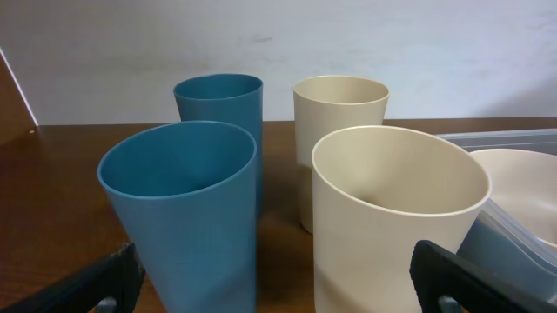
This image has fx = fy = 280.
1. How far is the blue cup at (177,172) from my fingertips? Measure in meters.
0.137 m
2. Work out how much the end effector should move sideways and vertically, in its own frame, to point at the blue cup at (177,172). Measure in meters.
0.075 m left and 0.030 m down
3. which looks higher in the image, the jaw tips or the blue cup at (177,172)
the blue cup at (177,172)
